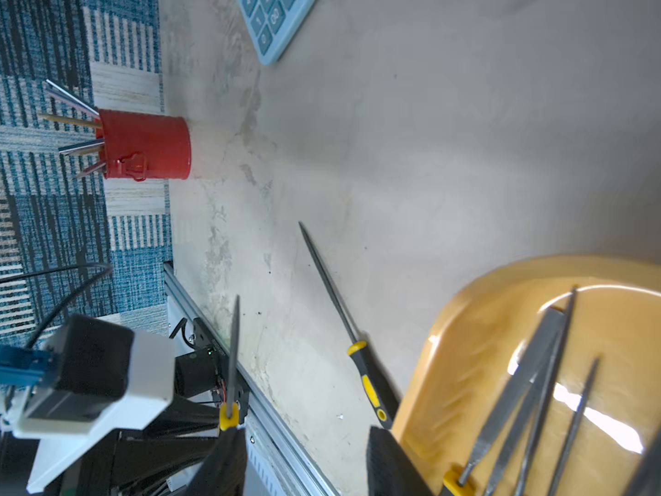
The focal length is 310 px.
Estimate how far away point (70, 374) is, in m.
0.118
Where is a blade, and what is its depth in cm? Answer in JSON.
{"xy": [327, 281], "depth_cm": 27.1}
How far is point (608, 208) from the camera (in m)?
0.127
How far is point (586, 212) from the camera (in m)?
0.132
